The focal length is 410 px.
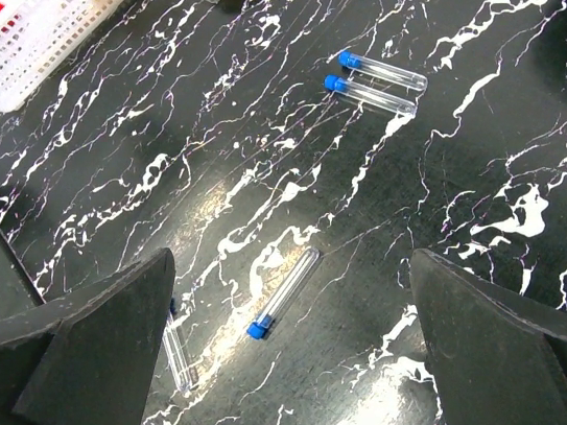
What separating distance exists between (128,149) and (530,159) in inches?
15.47

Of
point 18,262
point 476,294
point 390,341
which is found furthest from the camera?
point 18,262

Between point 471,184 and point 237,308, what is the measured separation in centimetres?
21.7

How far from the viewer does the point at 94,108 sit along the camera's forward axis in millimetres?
500

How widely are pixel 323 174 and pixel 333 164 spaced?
0.043 feet

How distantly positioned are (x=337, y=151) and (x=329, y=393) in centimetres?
19.7

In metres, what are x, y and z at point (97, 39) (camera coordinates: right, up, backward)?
(-0.246, 0.229, -0.539)

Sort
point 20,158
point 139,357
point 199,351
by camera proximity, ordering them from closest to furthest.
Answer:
point 139,357 < point 199,351 < point 20,158

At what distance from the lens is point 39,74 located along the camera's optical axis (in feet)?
1.768

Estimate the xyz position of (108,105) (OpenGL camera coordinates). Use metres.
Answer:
(-0.211, 0.128, -0.493)

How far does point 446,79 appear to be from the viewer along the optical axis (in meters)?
0.343

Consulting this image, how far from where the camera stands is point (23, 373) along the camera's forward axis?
69 millimetres

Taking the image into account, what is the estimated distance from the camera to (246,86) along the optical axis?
0.422 metres

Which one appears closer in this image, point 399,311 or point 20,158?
point 399,311

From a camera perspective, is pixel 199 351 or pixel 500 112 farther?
pixel 199 351

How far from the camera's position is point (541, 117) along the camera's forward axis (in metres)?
0.305

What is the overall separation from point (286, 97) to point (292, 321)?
0.211m

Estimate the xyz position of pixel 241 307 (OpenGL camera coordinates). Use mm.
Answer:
(-36, -81, -353)

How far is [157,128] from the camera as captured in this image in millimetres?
452

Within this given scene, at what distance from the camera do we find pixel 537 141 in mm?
302

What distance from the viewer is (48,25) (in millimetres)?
498

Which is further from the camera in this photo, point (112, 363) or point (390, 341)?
point (390, 341)

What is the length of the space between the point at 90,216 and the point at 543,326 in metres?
0.456
